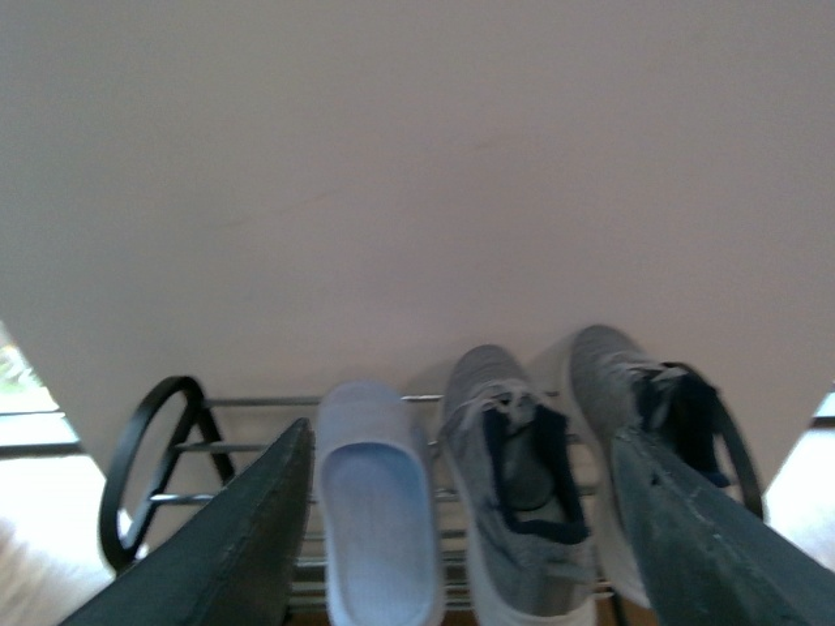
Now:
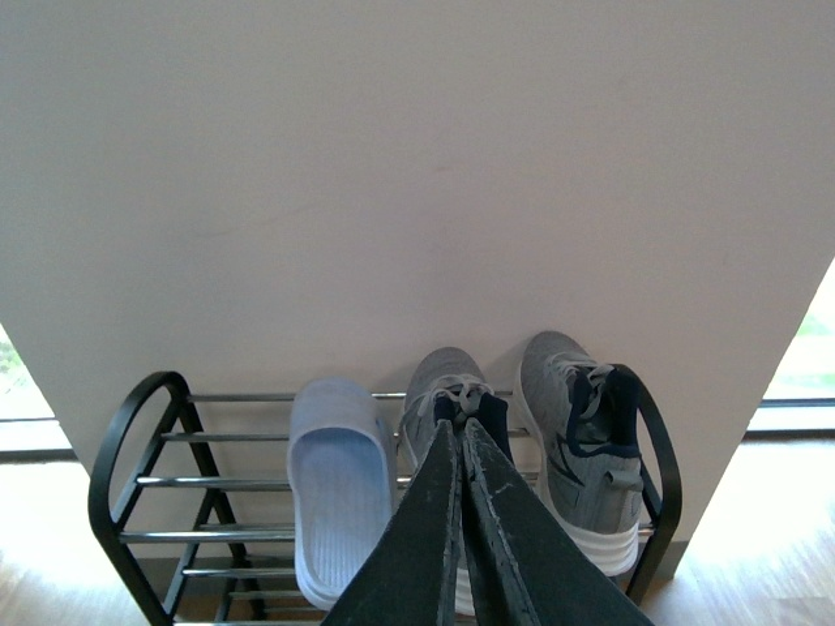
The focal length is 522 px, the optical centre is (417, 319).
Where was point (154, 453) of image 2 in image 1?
[169, 466]
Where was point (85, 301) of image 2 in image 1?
[87, 303]
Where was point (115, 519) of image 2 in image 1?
[129, 544]
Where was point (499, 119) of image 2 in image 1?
[551, 85]
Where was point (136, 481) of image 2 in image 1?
[150, 500]
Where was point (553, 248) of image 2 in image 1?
[608, 233]
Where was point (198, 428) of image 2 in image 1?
[216, 436]
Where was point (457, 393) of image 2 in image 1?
[505, 402]
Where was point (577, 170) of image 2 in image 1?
[639, 143]
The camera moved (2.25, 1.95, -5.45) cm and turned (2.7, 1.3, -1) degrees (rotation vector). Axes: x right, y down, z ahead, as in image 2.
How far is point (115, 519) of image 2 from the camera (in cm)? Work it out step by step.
Match in image 1: (129, 544)
Lens distortion: small
Without the rotation = (129, 544) rotated by (-2.7, -1.3, 1) degrees = (103, 572)
Parallax in y = 572 - 519 = 53 px
Pixels from centre = 572 - 319 = 253 px
Depth = (focal length * move down - pixels from centre * move ahead) / parallax = (522 * 1.95 - 253 * (-5.45)) / 53 = (1017.9 - (-1378.85)) / 53 = 2396.75 / 53 = 45.2 cm
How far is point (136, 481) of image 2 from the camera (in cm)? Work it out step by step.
Match in image 1: (150, 500)
Lens distortion: small
Without the rotation = (150, 500) rotated by (-2.7, -1.3, 1) degrees = (127, 525)
Parallax in y = 525 - 481 = 44 px
Pixels from centre = 525 - 319 = 206 px
Depth = (focal length * move down - pixels from centre * move ahead) / parallax = (522 * 1.95 - 206 * (-5.45)) / 44 = (1017.9 - (-1122.7)) / 44 = 2140.6 / 44 = 48.6 cm
